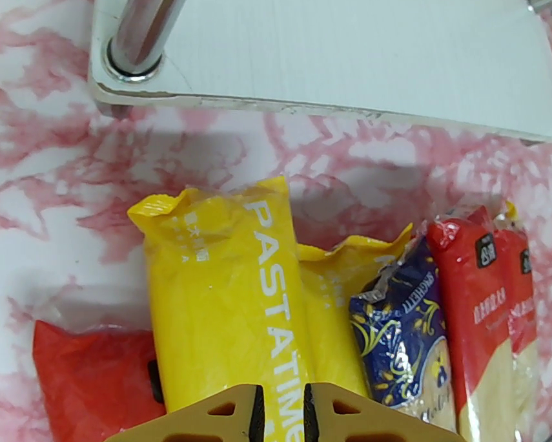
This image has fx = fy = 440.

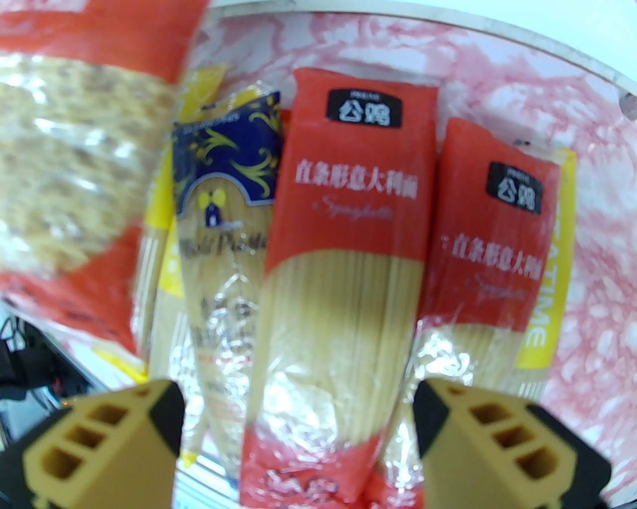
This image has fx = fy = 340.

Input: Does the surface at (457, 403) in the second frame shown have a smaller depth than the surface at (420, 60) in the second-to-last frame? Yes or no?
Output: Yes
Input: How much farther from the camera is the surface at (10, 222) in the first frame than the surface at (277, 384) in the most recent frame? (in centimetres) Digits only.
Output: 4.4
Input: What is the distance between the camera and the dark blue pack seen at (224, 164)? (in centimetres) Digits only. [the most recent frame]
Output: 18.9
